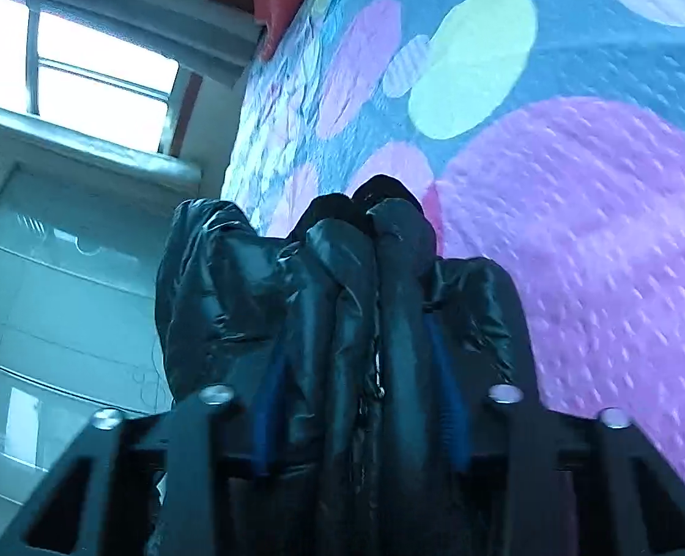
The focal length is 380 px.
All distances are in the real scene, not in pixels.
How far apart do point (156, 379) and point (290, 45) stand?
1849 mm

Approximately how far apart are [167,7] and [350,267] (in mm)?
1699

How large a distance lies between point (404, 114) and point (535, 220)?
12.1 centimetres

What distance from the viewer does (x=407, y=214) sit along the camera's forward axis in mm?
134

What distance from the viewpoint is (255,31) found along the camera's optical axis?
51.19 inches

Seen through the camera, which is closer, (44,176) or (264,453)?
(264,453)

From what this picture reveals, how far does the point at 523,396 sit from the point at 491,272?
50mm

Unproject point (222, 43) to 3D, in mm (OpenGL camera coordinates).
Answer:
(-535, 980, -1320)

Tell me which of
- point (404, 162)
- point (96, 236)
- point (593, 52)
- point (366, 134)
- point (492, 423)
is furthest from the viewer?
point (96, 236)

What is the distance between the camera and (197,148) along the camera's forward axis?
198.9 centimetres

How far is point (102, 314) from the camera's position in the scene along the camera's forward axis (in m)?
1.857

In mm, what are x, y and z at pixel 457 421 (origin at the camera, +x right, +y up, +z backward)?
(23, -30, -72)

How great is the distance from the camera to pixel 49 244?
1811 mm

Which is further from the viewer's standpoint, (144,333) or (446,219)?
(144,333)

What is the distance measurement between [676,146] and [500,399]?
8.3 centimetres

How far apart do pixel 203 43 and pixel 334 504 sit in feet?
5.648

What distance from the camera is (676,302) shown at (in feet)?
0.221

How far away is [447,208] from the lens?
15.9 centimetres

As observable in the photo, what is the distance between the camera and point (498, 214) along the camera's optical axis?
0.439 ft

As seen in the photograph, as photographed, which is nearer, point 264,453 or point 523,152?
point 264,453

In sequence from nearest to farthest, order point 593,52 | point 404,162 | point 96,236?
point 593,52, point 404,162, point 96,236

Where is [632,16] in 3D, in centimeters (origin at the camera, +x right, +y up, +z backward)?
(9.8, 8.5, -7.4)

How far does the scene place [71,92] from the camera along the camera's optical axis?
1.636m
